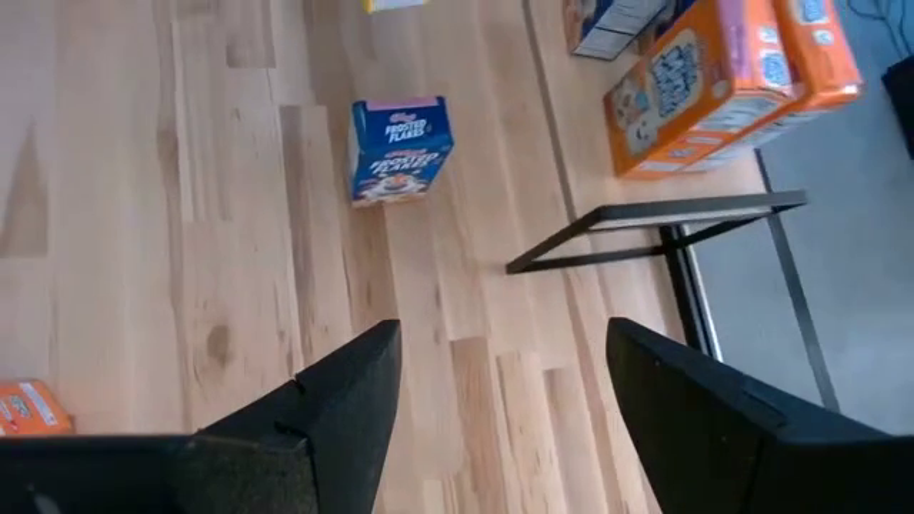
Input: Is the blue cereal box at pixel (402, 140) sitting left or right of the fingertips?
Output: left
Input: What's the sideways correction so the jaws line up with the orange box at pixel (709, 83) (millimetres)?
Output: right 131 mm
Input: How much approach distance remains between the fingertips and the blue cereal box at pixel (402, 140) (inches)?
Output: 10.0 in
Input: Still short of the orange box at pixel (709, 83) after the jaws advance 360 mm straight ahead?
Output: nope
